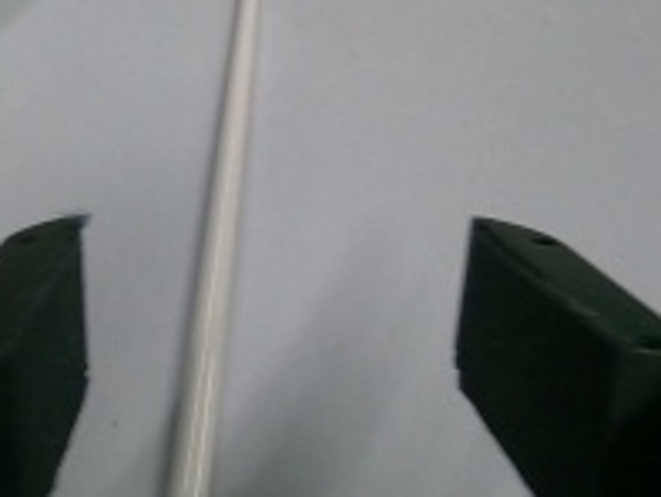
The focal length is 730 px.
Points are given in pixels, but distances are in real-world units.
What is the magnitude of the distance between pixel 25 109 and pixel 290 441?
9.8 centimetres

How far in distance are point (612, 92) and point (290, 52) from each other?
86 millimetres

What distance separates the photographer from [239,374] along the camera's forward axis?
5.58 inches

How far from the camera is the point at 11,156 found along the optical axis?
156 millimetres

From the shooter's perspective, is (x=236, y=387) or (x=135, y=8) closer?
(x=236, y=387)

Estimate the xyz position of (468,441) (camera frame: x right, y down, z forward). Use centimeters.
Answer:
(2.5, 3.7, 14.6)

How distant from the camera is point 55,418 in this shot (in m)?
0.081

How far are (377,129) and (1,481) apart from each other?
13.3cm

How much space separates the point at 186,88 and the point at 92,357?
7.3 cm

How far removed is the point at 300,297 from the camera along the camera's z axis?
6.05 inches

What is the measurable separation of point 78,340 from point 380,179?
9.7 centimetres

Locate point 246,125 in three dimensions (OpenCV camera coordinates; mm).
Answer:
(-21, -29, 174)

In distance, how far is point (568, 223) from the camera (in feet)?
0.586

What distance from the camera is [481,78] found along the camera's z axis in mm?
198

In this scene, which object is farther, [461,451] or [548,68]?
[548,68]

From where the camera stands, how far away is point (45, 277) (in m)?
0.079

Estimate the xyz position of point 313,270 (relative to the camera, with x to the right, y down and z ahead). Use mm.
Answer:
(-4, 5, 158)

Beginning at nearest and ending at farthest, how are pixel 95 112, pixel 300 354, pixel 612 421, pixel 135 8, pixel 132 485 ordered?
pixel 612 421 < pixel 132 485 < pixel 300 354 < pixel 95 112 < pixel 135 8

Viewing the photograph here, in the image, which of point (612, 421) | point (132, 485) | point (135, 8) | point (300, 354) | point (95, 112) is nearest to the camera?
point (612, 421)

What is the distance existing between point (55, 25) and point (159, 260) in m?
0.075

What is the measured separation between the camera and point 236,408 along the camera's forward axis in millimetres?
138

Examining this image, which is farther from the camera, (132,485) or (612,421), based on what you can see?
(132,485)

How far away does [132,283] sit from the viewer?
0.480 feet
